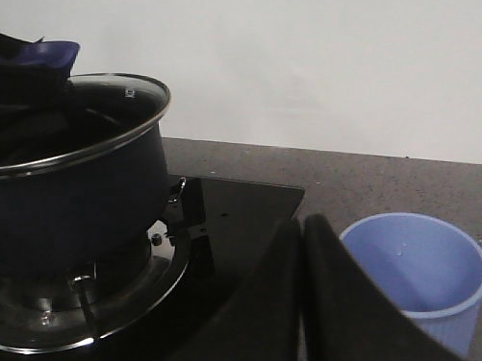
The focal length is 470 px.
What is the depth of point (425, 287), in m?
0.296
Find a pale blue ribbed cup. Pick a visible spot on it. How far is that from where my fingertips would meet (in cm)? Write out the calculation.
Where the fingertips would meet: pixel (306, 252), depth ≈ 11.7 cm
Pale blue ribbed cup: pixel (431, 269), depth ≈ 29.1 cm
Ahead = object depth − fingertip depth = 29.1 − 11.7 = 17.4 cm
Right of the fingertips ≈ 7.8 cm
Down from the fingertips ≈ 5.8 cm
Total distance = √(ahead² + right² + down²) = √(17.4² + 7.8² + 5.8²) = 19.9 cm
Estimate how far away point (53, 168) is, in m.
0.286
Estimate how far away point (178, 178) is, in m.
0.557
